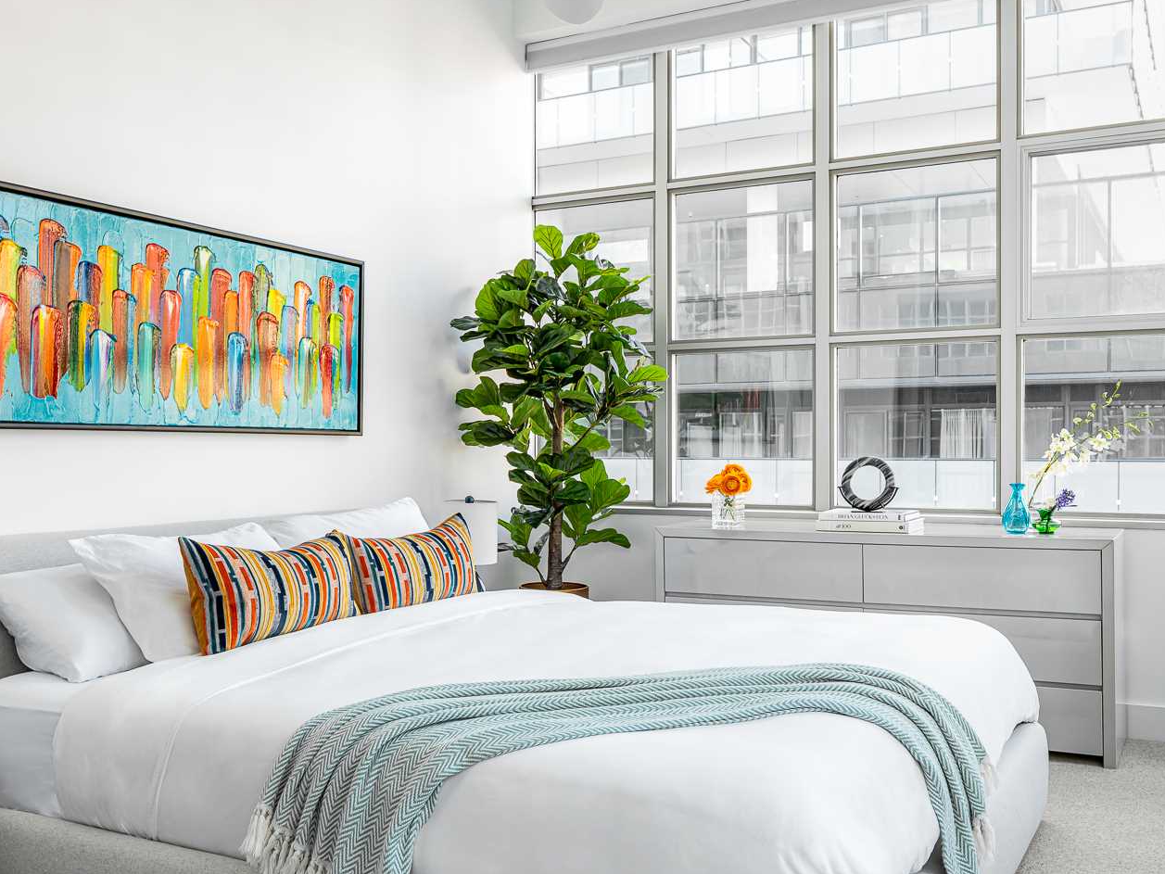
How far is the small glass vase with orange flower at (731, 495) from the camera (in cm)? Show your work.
Endpoints: (728, 463), (728, 529)
Physical size ≈ 28.0 cm
Size in pixels = 529 - 463 = 66 px
Focal length ≈ 1200 px
Distance from the camera = focal length * physical size / size in pixels = 1200 * 28.0 / 66 = 509.1 cm
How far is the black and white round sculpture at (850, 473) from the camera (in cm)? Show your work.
Endpoints: (837, 488), (898, 488)
Physical size ≈ 25.3 cm
Size in pixels = 898 - 837 = 61 px
Distance from the camera = focal length * physical size / size in pixels = 1200 * 25.3 / 61 = 497.7 cm
